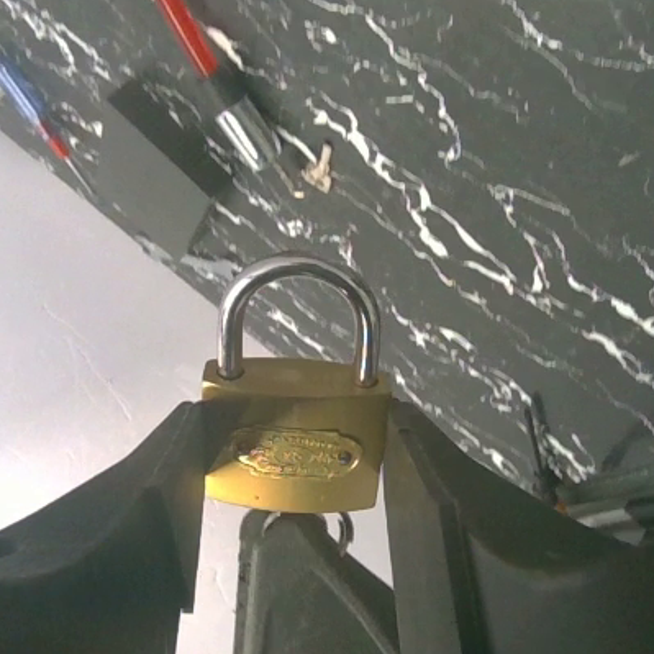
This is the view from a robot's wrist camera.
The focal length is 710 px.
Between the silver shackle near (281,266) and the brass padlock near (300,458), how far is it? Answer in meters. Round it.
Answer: Approximately 0.04 m.
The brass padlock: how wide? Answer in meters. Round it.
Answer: Approximately 0.04 m.
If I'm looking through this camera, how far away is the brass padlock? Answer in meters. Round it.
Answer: Approximately 0.14 m.
